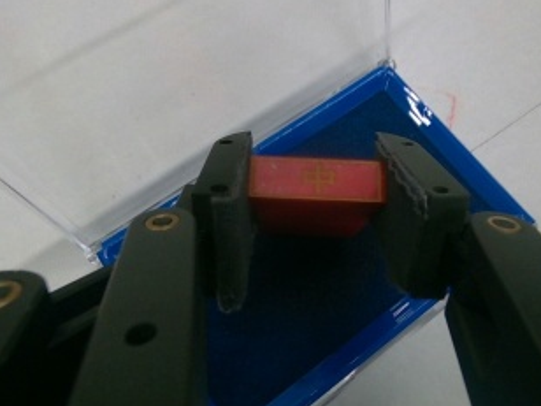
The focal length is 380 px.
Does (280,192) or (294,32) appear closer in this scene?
(280,192)

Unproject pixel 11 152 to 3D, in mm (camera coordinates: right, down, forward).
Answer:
(-110, -22, 165)

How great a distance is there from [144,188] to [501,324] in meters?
0.134

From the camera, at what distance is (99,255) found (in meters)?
0.131

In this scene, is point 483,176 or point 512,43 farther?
point 512,43

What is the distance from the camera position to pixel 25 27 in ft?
0.609

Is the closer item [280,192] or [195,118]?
[280,192]

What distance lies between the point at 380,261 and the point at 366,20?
119 millimetres

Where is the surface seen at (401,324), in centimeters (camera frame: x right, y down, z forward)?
(4.3, 4.0, 12.2)

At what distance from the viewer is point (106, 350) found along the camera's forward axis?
0.166ft

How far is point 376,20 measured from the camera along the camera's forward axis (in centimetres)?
18.0

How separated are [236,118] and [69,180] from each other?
0.074 m

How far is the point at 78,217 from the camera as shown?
0.155m

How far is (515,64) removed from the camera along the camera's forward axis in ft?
0.555

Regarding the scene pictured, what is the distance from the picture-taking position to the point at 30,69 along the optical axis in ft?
0.585

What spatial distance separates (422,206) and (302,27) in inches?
5.21

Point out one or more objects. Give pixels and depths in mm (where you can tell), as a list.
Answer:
- red block (317,194): 99 mm
- blue box (441,155)

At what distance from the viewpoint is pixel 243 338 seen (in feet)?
0.409
